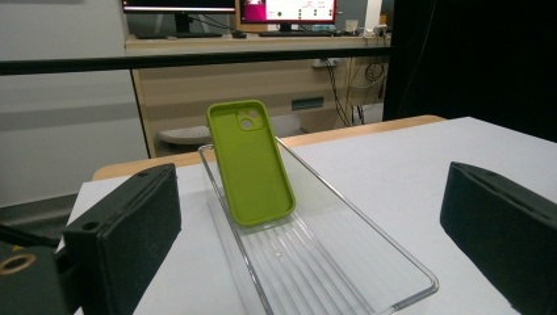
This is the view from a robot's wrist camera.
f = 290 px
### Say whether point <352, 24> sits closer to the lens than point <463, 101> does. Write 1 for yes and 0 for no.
0

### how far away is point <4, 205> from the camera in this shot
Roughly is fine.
Around 1.3 meters.

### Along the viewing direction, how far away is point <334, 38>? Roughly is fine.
Around 1.6 meters.

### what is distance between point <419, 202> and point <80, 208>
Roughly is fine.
Around 0.4 meters.

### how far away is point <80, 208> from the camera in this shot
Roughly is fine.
Around 0.4 meters.

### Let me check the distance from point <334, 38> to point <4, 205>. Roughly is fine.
Around 1.8 meters.

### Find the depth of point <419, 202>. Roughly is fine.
Around 0.4 meters.

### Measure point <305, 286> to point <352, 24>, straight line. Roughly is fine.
Around 2.1 meters.

